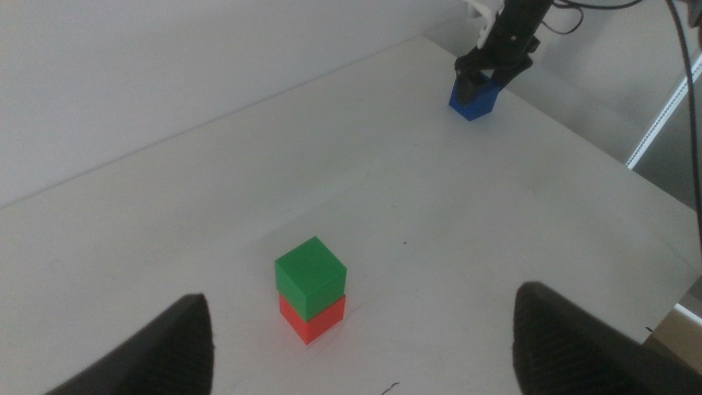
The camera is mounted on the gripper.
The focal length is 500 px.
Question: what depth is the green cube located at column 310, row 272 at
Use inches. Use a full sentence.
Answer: From the viewpoint of this photo, the green cube located at column 310, row 272 is 18.4 in away.

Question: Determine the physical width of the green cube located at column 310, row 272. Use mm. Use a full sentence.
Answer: To fit around the green cube located at column 310, row 272, the fingers should spread 66 mm.

